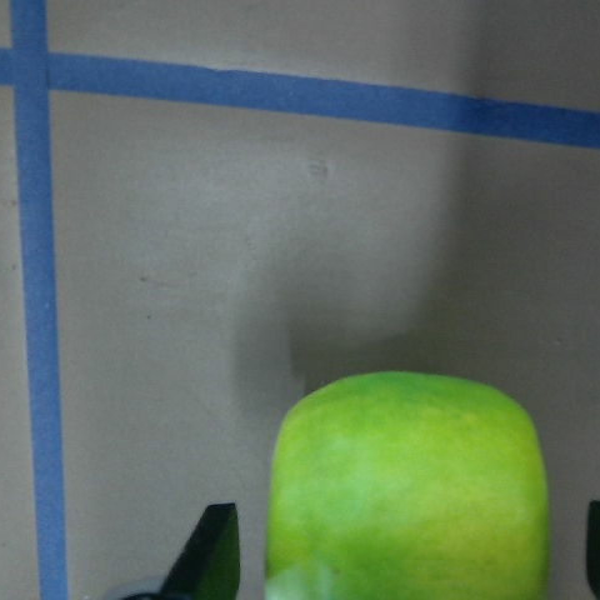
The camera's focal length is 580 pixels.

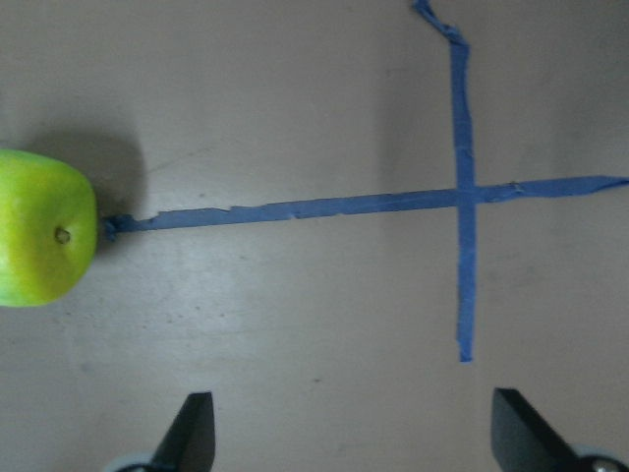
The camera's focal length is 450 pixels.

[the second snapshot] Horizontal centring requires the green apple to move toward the right.
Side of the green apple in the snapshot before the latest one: right.
